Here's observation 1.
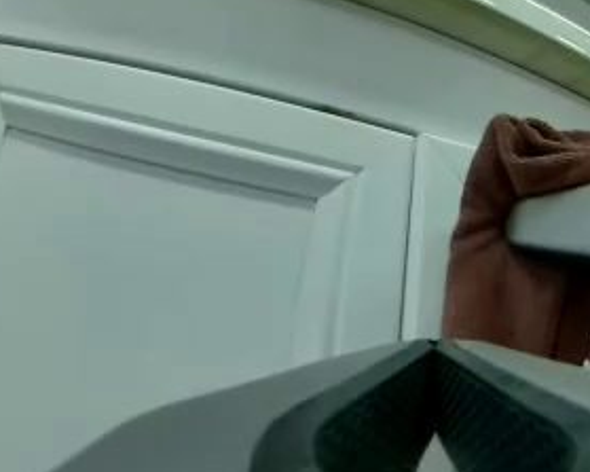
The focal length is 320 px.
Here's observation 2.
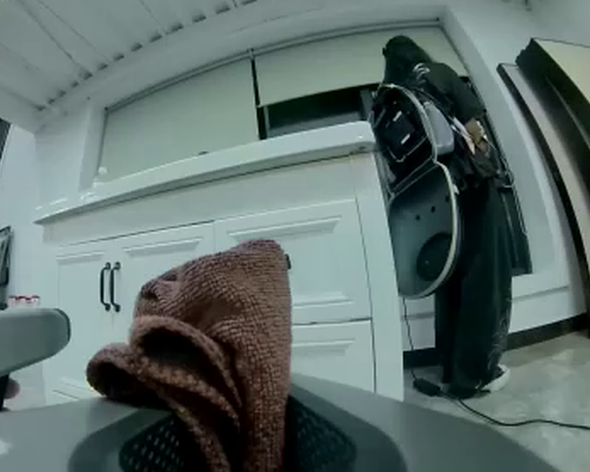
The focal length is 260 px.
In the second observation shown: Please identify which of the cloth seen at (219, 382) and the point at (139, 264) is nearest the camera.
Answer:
I'd say the cloth seen at (219, 382).
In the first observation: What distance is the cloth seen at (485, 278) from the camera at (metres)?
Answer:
0.133 meters, roughly.
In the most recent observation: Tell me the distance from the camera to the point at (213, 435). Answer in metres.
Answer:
The camera is 0.068 meters from the point at (213, 435).
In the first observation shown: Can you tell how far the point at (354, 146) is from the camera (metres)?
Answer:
0.173 meters, roughly.
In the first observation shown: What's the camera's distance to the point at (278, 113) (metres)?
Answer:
About 0.175 meters.
